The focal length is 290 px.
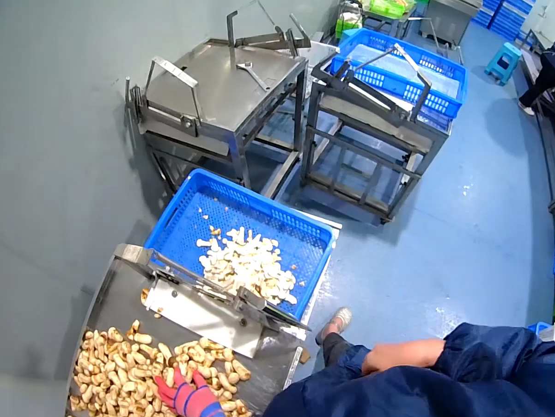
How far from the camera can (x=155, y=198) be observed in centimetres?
140.2

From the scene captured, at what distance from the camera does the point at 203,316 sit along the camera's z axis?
631mm

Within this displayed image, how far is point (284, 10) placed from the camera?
69.65 inches

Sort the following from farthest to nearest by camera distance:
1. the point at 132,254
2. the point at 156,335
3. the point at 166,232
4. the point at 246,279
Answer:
the point at 166,232, the point at 246,279, the point at 156,335, the point at 132,254

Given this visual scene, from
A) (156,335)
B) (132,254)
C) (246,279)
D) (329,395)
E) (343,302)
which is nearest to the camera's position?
(329,395)

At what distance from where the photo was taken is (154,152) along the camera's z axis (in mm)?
1286

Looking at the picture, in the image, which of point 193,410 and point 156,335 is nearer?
point 193,410

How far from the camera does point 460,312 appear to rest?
1.239 meters

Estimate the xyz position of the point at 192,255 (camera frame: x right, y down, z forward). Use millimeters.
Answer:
(-300, 154, 949)

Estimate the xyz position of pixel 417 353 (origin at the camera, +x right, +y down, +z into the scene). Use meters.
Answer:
(0.176, 0.189, 0.303)

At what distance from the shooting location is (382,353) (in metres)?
0.341

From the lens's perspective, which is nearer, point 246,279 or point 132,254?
point 132,254

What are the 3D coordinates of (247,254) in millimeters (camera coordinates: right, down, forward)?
(-99, 146, 920)

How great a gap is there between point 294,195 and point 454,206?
1066 mm

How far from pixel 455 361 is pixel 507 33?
28.410ft

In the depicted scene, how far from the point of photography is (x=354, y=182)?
5.476ft

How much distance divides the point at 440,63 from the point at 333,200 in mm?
965

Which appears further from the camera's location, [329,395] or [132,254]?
[132,254]

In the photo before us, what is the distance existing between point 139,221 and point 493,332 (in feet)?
4.777

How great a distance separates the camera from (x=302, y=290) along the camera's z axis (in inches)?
34.34

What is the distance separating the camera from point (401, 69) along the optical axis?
47.55 inches

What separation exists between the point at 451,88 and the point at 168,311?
4.746 feet

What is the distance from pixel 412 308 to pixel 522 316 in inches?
31.64
